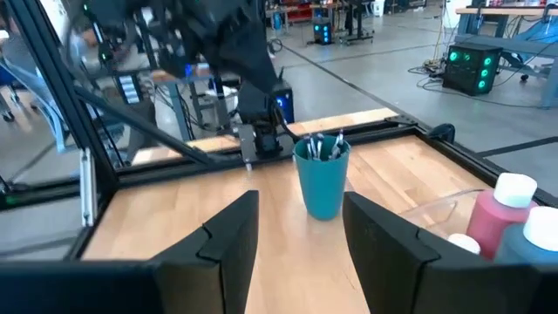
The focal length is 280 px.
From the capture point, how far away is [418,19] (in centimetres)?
603.5

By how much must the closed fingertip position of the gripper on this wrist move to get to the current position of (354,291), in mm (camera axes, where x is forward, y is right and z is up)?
(248, 87, -154)

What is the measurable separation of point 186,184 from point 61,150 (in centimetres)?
174.2

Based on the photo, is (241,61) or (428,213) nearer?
(241,61)

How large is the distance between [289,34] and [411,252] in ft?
21.300

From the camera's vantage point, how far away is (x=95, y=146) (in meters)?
0.571

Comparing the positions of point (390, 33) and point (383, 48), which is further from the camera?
point (390, 33)

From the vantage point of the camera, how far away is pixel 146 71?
71.04 inches

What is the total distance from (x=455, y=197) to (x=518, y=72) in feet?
12.362

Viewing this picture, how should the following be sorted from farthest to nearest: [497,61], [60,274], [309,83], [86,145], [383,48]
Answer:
[383,48]
[309,83]
[497,61]
[86,145]
[60,274]

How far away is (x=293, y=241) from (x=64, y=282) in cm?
42.7

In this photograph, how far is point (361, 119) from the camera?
2.598 ft

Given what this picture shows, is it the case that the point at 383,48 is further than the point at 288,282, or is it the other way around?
the point at 383,48

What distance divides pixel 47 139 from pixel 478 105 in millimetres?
4670

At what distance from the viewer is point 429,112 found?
2.848 meters

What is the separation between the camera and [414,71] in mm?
4042

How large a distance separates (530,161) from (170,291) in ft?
8.644

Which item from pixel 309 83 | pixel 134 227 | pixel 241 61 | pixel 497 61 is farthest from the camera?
pixel 309 83

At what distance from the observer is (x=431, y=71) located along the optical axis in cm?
377.5

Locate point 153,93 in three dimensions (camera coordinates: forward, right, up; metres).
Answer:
(1.878, -0.828, 0.407)

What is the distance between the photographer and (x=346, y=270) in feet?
1.262

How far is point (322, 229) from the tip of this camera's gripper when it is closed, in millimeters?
366

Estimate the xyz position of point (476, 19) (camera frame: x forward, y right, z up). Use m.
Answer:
(3.242, 2.298, 1.562)

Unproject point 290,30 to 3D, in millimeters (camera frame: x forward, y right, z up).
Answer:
(6074, 284, 2663)

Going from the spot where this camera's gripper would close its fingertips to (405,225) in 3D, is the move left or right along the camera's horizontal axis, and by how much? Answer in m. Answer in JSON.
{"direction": "right", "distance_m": 0.024}

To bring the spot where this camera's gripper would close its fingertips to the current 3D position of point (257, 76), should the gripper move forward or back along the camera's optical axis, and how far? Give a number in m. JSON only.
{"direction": "forward", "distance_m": 0.264}

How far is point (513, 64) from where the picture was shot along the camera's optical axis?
310.0 centimetres
